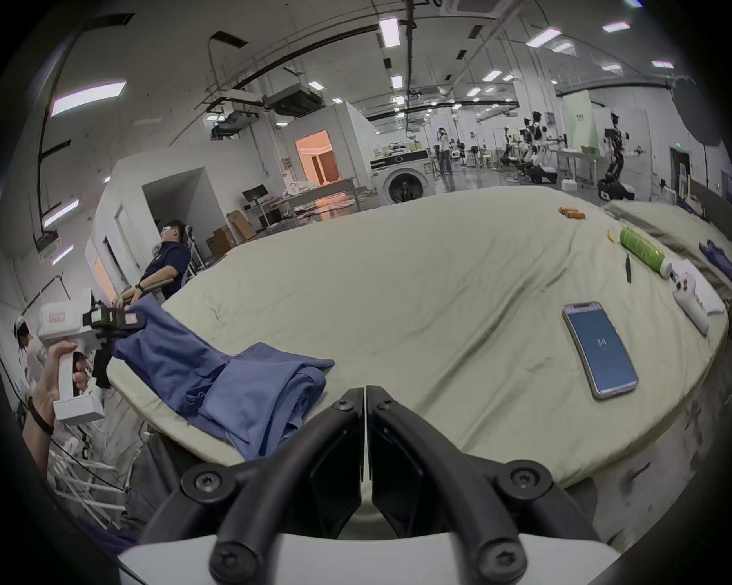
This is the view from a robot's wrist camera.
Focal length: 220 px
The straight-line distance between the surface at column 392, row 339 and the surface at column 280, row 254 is 0.678 m.
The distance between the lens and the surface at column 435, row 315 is 0.328 m.
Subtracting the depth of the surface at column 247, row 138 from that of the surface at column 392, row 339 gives -5.009 m.
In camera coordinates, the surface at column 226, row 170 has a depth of 4.783 m.
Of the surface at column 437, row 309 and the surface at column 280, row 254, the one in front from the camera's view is the surface at column 437, row 309.
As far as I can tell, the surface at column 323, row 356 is 0.323 m from the camera.
